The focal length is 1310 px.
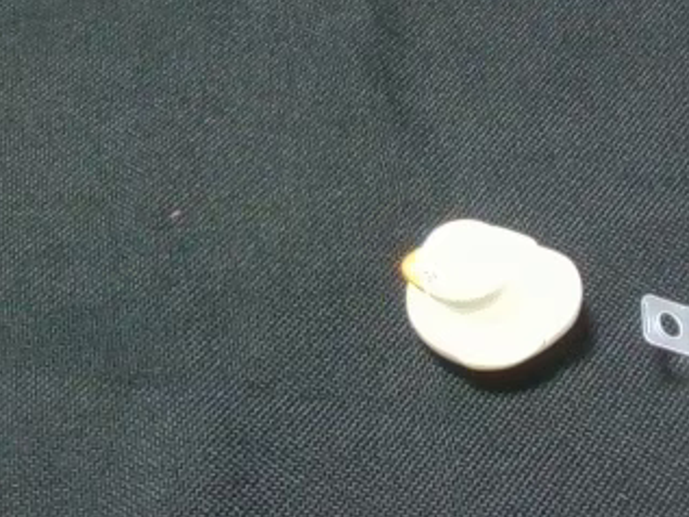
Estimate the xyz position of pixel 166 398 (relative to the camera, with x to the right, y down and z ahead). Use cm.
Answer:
(-5.2, 4.1, 38.4)

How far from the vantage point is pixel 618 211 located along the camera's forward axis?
0.424m

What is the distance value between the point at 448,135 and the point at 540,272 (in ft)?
0.240

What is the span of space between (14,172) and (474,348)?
0.529 ft

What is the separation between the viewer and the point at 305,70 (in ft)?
1.477

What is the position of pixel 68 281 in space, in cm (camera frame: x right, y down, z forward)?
(-8.5, 0.7, 40.4)

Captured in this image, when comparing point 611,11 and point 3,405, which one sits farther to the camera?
point 611,11

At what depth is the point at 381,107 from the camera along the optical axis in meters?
0.443

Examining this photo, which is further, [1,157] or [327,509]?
[1,157]

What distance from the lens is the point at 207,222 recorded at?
41.7 centimetres

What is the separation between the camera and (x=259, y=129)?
0.437 metres

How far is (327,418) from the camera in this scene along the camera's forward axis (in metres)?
0.383

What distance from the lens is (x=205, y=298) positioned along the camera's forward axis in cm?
40.2

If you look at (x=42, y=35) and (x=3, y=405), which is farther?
(x=42, y=35)

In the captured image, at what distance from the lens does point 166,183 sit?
42.4 centimetres

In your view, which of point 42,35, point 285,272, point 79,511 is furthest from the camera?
point 42,35

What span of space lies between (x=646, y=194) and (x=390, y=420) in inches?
4.58

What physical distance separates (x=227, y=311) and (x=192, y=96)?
0.085 m

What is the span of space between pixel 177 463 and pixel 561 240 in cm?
13.9

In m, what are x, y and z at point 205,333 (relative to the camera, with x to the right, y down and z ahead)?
(-0.042, 0.023, 0.396)

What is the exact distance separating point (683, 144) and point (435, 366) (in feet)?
0.391

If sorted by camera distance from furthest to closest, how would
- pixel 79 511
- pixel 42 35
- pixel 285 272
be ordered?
pixel 42 35
pixel 285 272
pixel 79 511

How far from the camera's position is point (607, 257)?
415 mm
